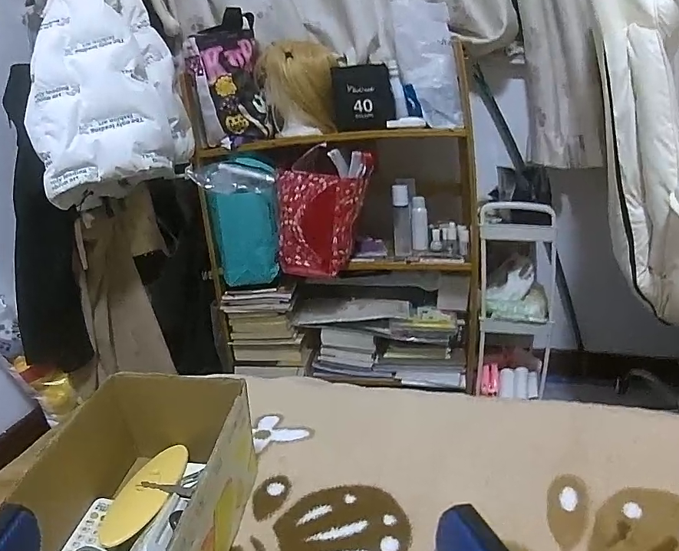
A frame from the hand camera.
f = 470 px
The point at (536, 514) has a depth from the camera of 36.5 cm.
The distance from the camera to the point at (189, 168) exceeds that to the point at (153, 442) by 67.8 cm.
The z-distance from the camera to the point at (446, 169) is 131.6 cm.
